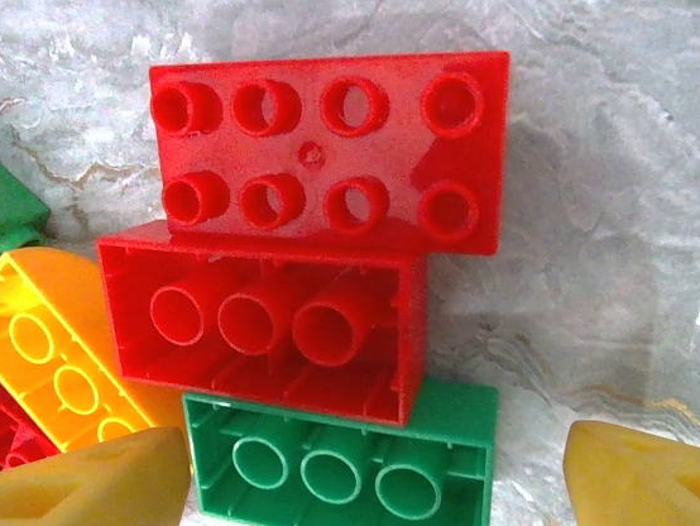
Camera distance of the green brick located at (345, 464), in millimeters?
105 mm
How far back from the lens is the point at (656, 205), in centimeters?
8.6 cm
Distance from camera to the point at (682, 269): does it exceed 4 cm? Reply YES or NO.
YES
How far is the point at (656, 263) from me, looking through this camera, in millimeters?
89 mm
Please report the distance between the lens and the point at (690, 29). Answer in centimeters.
7.7 cm
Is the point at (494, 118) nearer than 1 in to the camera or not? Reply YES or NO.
NO
